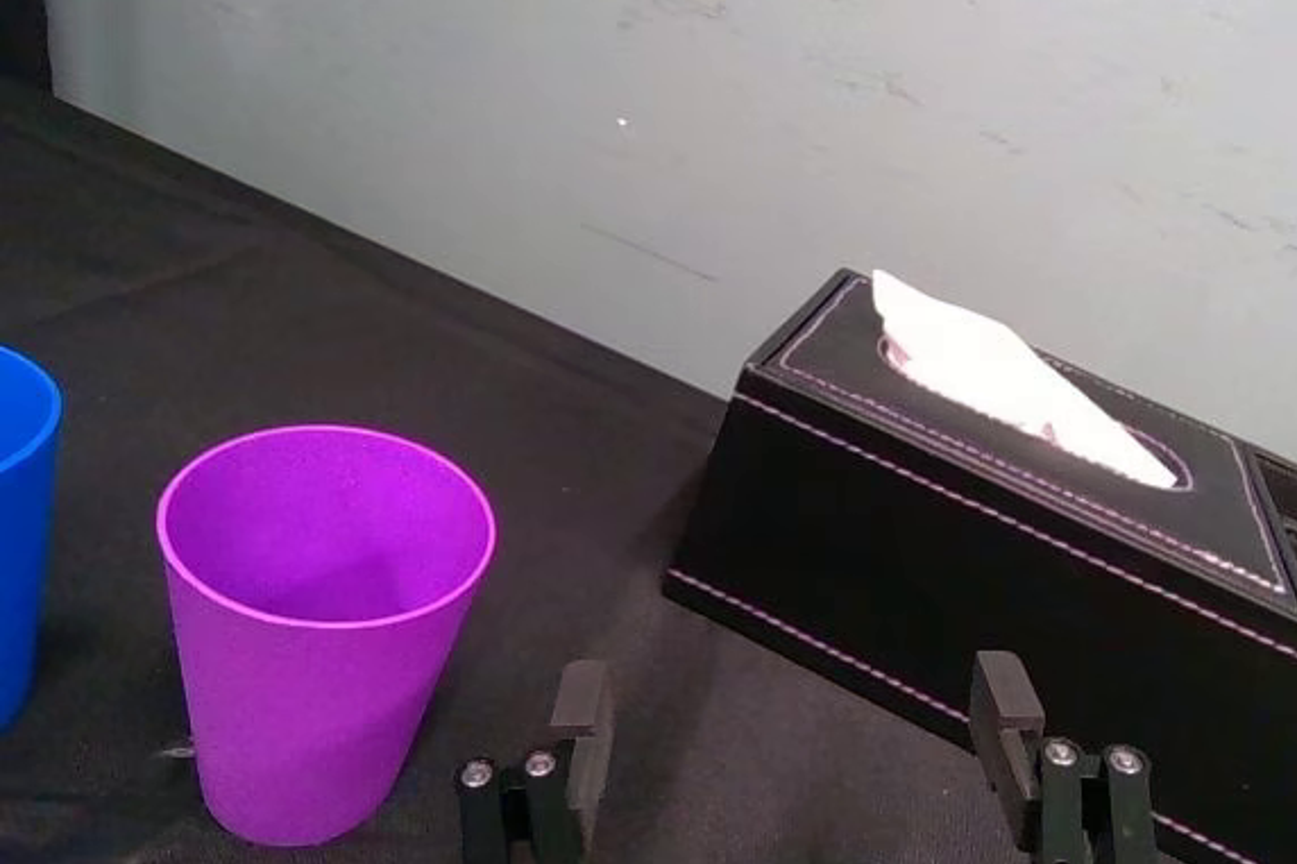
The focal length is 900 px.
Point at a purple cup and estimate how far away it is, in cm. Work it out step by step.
Location: (325, 549)
Edge pixels: (308, 427), (375, 809)
Apparent size = √((375 − 308)² + (809 − 427)²) = 388 px
Physical size ≈ 9.1 cm
Depth = focal length × physical size / apparent size = 900 × 9.1 / 388 = 21.1 cm
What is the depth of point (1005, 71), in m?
0.578
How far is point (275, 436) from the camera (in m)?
0.197
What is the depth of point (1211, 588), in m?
0.246
